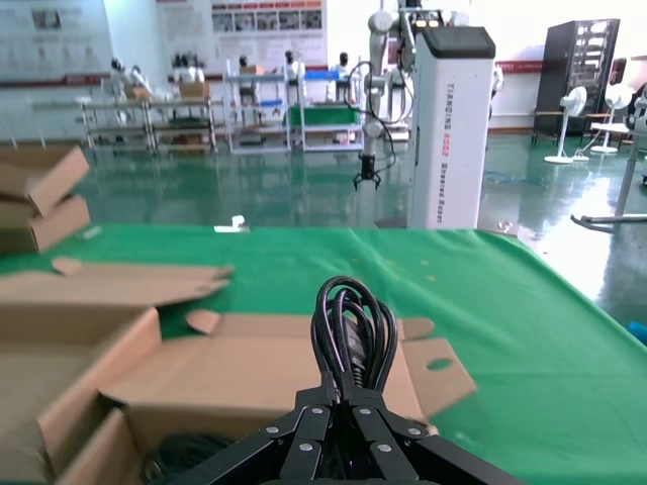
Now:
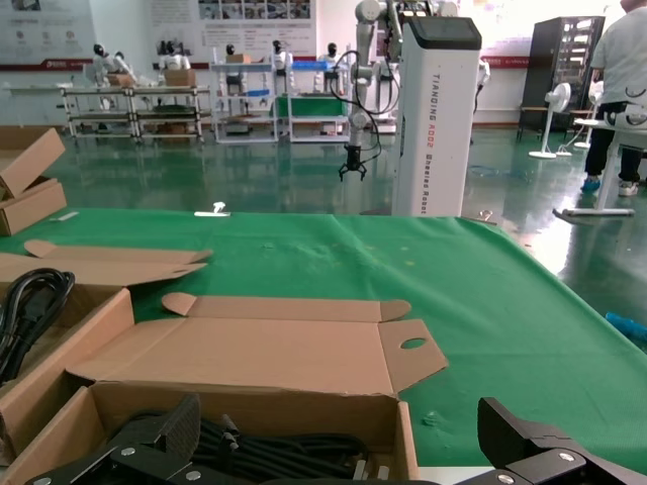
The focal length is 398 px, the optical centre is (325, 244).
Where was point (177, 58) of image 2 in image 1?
[191, 70]
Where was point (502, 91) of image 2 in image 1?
[516, 96]
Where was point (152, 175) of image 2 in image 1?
[167, 185]
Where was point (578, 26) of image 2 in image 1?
[593, 29]
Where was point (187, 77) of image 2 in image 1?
[201, 89]
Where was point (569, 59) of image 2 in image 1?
[584, 62]
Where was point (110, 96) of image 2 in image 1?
[127, 109]
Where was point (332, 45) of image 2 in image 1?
[343, 55]
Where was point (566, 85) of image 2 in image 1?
[581, 89]
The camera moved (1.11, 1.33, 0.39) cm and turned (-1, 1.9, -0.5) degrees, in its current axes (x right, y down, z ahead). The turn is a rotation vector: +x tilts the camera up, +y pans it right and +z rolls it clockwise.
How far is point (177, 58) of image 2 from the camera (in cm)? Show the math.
Same point in image 1: (191, 70)
Lens distortion: small
Without the rotation = (191, 70) rotated by (1, -1.9, 0.5) degrees = (177, 58)
Shift in x = 177 - 177 = 0 px, too small to triangulate
Estimated depth: about 603.2 cm
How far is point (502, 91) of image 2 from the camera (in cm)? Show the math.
Same point in image 1: (516, 96)
Lens distortion: small
Without the rotation = (516, 96) rotated by (1, -1.9, 0.5) degrees = (502, 92)
Shift in y = 92 - 91 = 1 px, too small to triangulate
Estimated depth: about 617.8 cm
